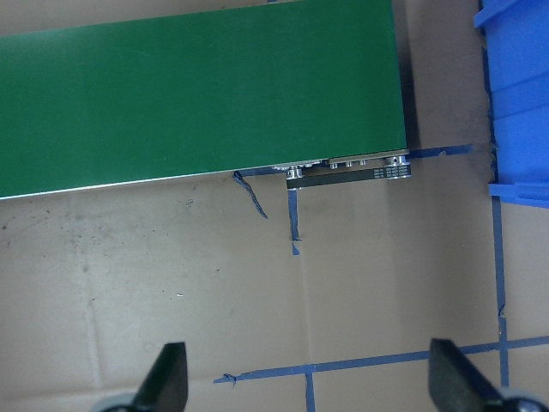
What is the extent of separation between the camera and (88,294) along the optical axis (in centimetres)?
45.8

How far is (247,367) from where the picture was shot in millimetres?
470

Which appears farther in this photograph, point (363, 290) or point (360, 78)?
point (363, 290)

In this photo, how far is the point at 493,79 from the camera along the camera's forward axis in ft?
1.45

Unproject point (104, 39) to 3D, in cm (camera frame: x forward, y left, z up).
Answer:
(37.2, 16.1, 15.5)

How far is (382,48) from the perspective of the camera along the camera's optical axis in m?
0.38

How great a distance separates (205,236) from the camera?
45.8 centimetres

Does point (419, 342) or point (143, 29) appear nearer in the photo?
point (143, 29)

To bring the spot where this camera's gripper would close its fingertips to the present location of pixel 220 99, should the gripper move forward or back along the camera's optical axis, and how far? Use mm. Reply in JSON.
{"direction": "forward", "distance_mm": 218}

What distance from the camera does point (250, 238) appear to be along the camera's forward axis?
0.46m

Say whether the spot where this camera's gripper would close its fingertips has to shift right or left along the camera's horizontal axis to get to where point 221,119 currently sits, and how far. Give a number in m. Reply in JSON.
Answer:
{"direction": "left", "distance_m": 0.064}

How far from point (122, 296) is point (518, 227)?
0.47 m

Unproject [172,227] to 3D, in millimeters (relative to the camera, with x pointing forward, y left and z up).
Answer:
(456, 118, -24)

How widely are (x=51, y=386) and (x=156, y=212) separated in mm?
241

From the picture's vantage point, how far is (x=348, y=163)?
0.39 meters

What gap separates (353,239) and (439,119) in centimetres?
16.9

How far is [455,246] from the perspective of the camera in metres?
0.47

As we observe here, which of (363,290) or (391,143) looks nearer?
(391,143)

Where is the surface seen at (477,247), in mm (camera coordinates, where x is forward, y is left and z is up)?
(469, -236, -49)

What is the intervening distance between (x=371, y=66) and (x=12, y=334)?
1.616 feet

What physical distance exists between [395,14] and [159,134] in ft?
0.96

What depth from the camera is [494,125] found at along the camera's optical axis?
454 millimetres

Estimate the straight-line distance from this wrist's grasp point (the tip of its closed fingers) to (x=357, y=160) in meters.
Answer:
0.25

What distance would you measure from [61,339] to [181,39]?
1.181 feet

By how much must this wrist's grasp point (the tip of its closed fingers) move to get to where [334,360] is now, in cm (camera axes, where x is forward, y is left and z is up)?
(31.3, -5.7, -12.5)
